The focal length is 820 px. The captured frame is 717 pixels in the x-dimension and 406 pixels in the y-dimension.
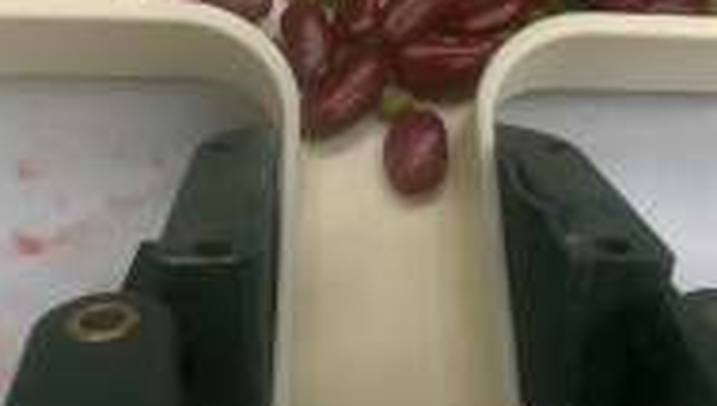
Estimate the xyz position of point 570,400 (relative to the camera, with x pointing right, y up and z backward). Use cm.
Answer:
(1.8, -1.7, -6.9)

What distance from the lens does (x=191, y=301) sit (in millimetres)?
64

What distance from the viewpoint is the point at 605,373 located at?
6.8 centimetres

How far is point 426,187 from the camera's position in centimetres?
10.5

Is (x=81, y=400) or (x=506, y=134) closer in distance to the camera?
(x=81, y=400)

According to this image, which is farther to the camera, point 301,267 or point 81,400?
point 301,267

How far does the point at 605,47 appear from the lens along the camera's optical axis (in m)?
0.102

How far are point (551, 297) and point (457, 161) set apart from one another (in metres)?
0.040

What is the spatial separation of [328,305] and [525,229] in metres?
0.033

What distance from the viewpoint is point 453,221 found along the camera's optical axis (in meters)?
0.105

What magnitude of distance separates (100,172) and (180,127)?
0.044 ft

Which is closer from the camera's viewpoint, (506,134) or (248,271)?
(248,271)

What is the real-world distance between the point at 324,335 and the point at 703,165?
0.214 ft

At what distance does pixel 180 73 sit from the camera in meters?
0.108

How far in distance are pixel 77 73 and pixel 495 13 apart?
5.7 cm

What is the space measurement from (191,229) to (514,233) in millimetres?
32

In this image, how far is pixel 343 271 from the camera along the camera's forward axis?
10.4 cm

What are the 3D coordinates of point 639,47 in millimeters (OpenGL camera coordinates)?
(34, 19, -102)

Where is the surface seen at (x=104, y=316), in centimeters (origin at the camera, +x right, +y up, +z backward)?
(-1.9, -0.8, -6.0)

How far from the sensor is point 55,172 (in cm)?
11.8

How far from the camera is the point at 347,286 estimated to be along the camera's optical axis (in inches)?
4.07
